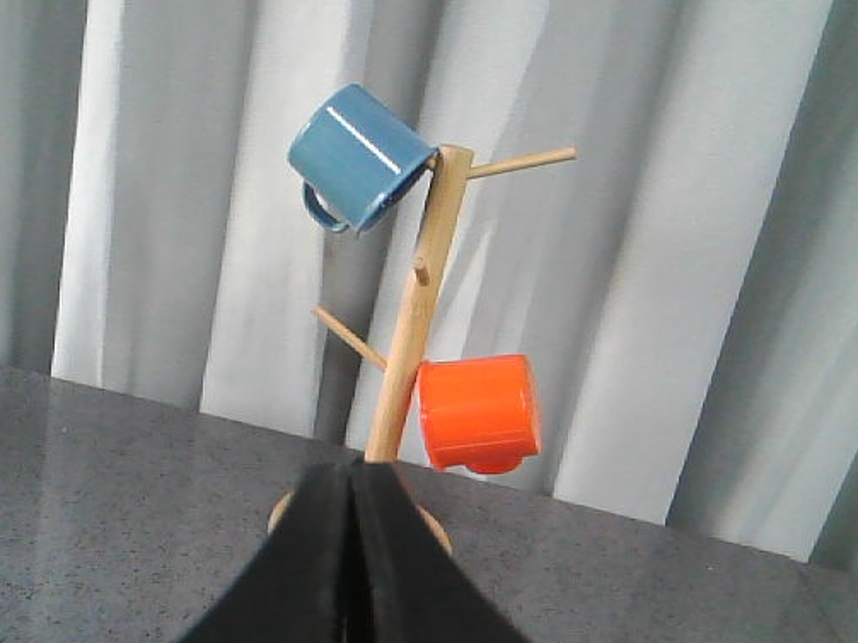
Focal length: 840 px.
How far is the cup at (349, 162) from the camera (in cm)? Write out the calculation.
Physical span ≈ 6.9 cm
Endpoints: (306, 126), (395, 200)
Span in the image = √((395 - 306)² + (200 - 126)²) = 116 px
Depth = focal length × physical span / span in the image = 840 × 6.9 / 116 = 50.0 cm
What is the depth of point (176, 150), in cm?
68.7
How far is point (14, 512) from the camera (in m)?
0.56
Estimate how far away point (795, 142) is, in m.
0.61
